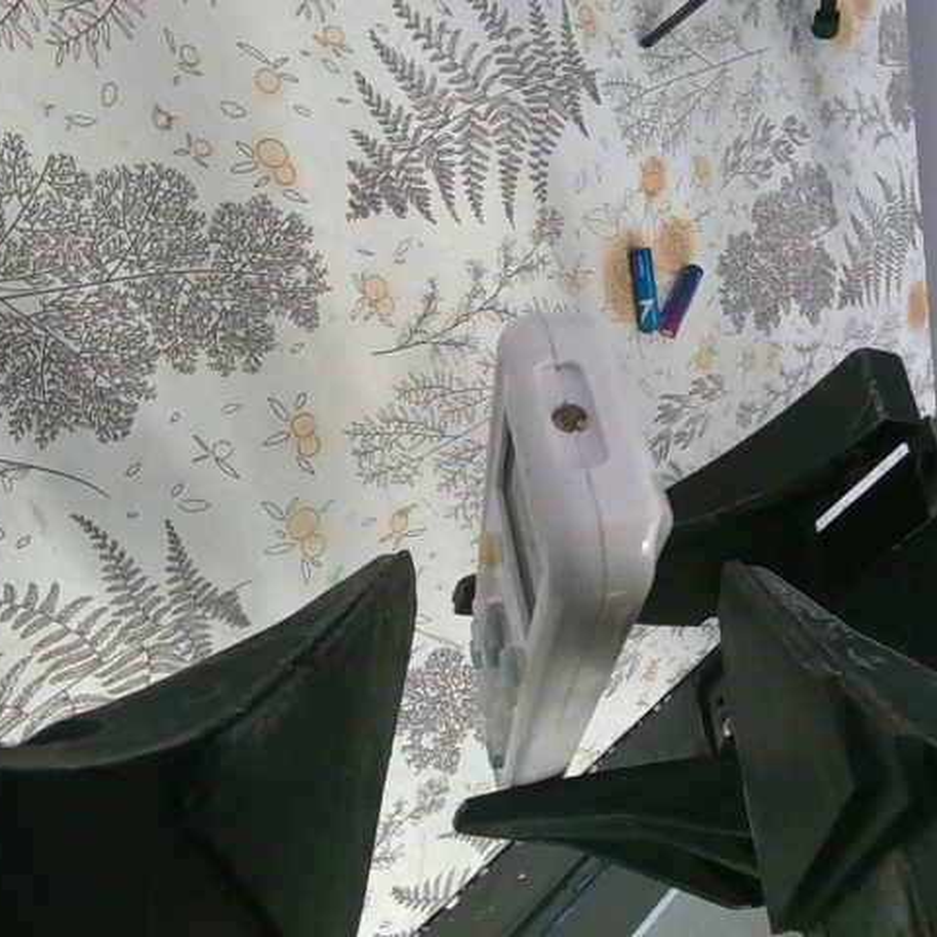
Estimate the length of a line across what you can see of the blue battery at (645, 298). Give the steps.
Physical size: about 4.3 cm
Opposite edges: (638, 248), (651, 330)
Size in pixels = sqrt((651 - 638)^2 + (330 - 248)^2) = 83 px
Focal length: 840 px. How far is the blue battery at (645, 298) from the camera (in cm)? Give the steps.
Distance from the camera = focal length * physical size / size in pixels = 840 * 4.3 / 83 = 43.5 cm
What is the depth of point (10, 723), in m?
0.250
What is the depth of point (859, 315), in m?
0.622
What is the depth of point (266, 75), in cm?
28.7
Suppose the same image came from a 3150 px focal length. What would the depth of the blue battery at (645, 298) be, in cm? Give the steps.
Distance from the camera = focal length * physical size / size in pixels = 3150 * 4.3 / 83 = 163.2 cm
